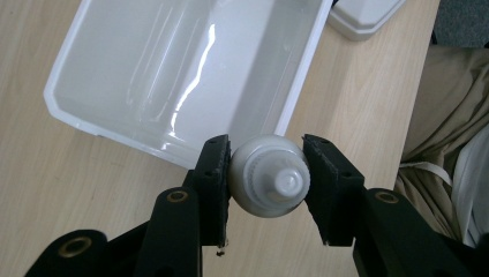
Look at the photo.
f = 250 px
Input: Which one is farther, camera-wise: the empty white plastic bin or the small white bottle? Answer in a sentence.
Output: I'd go with the empty white plastic bin.
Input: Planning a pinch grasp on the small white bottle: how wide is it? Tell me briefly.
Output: About 1.1 in, judging by the image.
